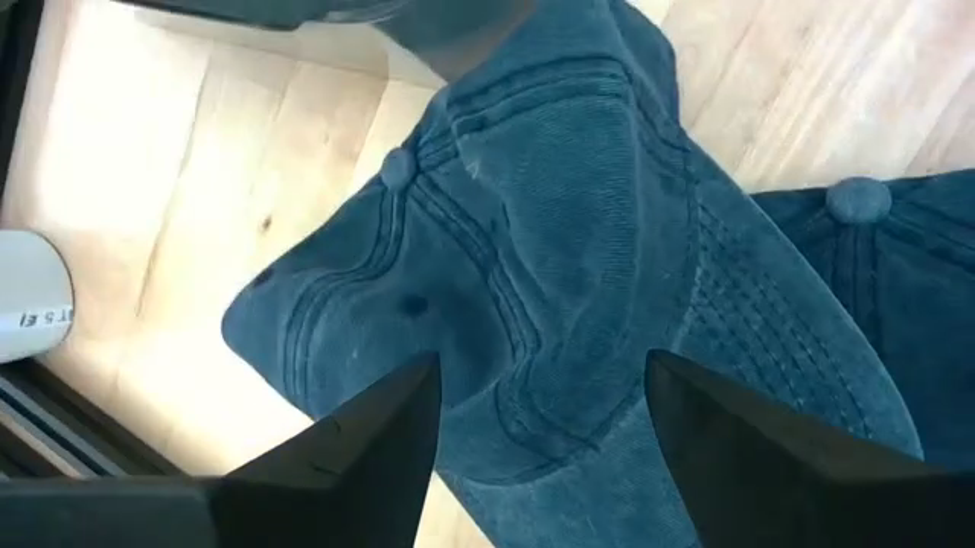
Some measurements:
Q1. Tell me where the hat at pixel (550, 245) is, measured from the fingertips: x, y, z in cm, camera axes x forward, y left, z up.
A1. [2.8, -0.6, 2.8]

Q2. where's the top button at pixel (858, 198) relative to the fingertips? xyz in cm, axes x forward, y left, z up
A2. [4.7, -10.7, 4.5]

